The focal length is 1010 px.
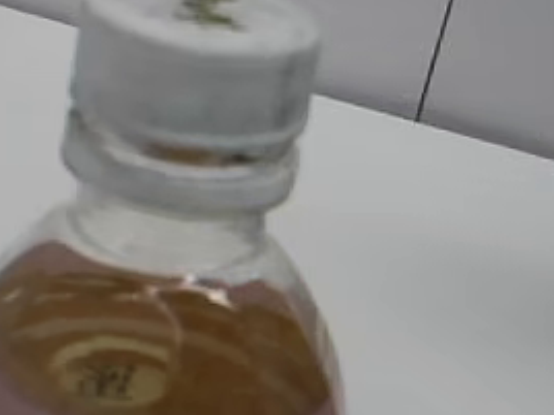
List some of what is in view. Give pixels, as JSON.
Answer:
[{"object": "cap", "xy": [195, 62]}]

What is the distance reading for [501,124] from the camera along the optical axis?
2.210 feet

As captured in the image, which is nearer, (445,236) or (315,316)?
(315,316)

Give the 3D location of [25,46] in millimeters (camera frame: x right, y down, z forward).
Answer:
(-168, -109, 671)

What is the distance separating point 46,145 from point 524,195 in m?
0.27

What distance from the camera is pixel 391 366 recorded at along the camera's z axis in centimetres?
42.1

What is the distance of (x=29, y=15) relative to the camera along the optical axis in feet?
2.38

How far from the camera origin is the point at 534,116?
2.185 ft

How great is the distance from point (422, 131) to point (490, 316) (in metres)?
0.21

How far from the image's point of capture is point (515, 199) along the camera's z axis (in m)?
0.60

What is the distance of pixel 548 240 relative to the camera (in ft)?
1.83

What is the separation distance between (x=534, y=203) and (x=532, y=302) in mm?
114

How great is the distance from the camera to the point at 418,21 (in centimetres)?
66.0

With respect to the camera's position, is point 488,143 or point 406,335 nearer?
point 406,335

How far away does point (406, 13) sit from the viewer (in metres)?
0.66

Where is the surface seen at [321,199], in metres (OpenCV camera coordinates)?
(0.023, -0.004, 0.546)
